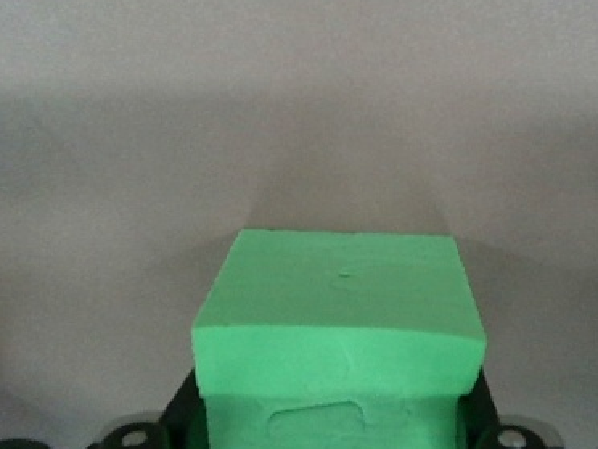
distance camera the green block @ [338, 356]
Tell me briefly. The depth is 13.0 cm.
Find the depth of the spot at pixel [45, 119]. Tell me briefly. It's roughly 18.0 cm from the lens.
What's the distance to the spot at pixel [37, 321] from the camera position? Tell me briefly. The spot at pixel [37, 321] sits about 20.1 cm away.
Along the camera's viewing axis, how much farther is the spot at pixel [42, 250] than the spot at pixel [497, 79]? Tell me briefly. My estimate is 3.2 cm.
